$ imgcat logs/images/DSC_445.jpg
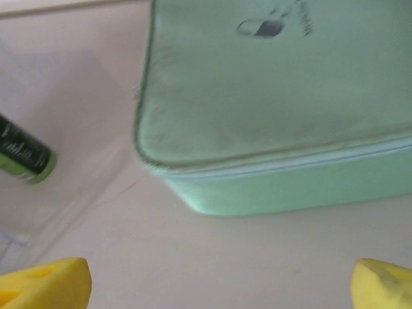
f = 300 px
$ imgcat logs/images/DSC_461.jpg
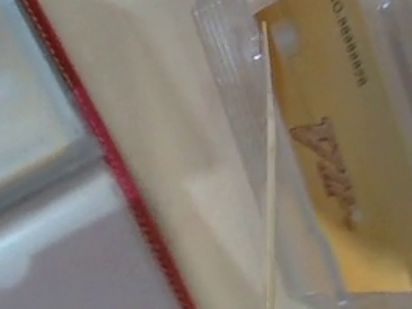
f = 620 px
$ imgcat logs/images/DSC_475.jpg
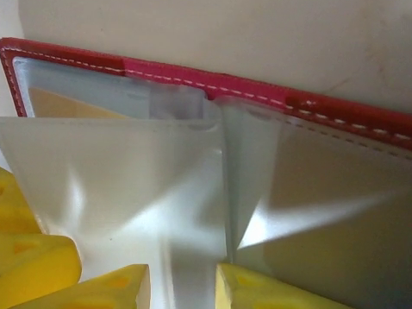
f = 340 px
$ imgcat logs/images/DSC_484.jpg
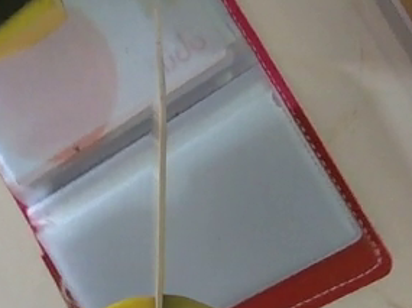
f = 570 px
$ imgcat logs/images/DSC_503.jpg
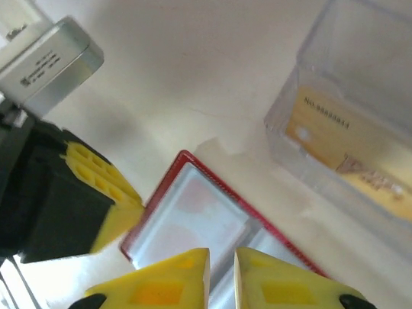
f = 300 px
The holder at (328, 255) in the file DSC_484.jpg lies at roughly 0.181 metres from the camera.
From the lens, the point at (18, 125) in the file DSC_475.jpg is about 0.077 metres away.
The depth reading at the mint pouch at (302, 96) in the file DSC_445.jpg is 0.192 metres.
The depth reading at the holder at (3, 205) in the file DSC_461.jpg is 0.206 metres.
